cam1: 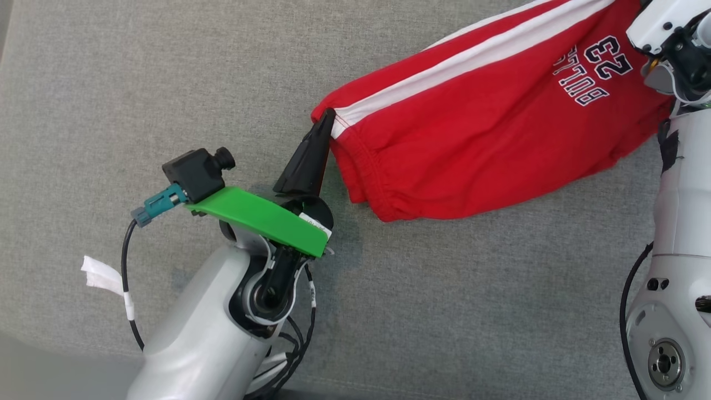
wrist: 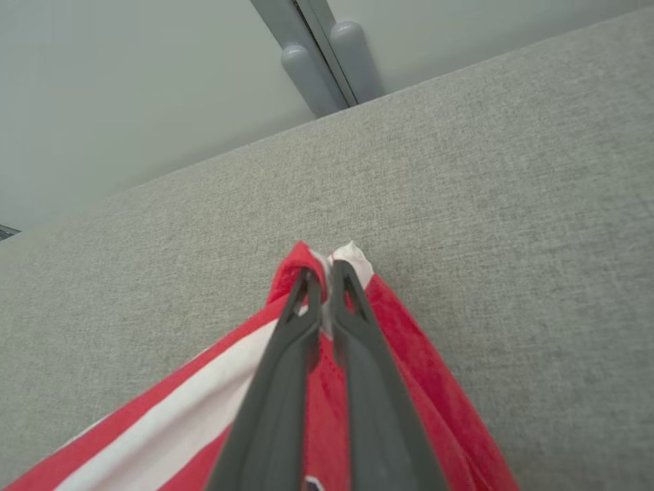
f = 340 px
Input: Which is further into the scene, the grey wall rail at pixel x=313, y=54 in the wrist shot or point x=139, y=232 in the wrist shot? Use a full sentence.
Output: Comparing how far the grey wall rail at pixel x=313, y=54 in the wrist shot and point x=139, y=232 in the wrist shot are from the camera, the farther is the grey wall rail at pixel x=313, y=54 in the wrist shot.
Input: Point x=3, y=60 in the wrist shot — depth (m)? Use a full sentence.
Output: The range from the camera to point x=3, y=60 in the wrist shot is 0.411 m.
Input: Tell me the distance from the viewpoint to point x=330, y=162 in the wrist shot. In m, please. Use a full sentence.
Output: The photo places point x=330, y=162 in the wrist shot at a depth of 0.193 m.
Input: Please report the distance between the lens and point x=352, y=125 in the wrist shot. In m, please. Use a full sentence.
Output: The camera depth at point x=352, y=125 in the wrist shot is 0.200 m.
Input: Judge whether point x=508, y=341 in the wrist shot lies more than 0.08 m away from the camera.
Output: yes
